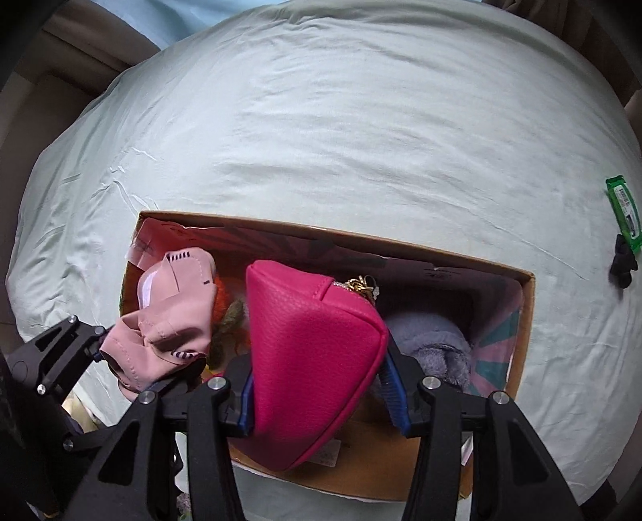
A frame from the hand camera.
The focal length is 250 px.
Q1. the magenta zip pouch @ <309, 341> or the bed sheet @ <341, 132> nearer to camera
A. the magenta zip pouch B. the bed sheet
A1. A

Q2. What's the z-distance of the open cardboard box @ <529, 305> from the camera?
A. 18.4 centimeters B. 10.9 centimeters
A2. B

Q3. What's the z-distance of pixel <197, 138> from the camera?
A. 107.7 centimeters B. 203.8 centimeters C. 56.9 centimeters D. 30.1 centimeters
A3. D

